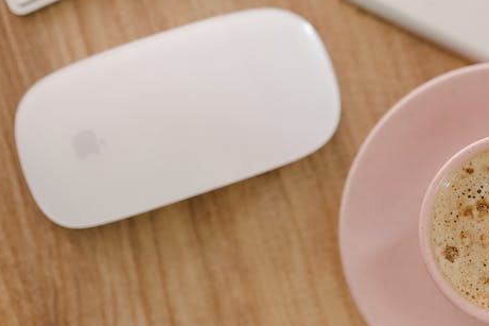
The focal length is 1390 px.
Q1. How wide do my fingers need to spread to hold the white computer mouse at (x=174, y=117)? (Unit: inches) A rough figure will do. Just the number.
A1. 2

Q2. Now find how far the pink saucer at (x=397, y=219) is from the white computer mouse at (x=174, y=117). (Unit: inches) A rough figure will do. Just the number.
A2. 3

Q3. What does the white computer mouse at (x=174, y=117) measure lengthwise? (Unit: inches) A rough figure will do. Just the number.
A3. 4

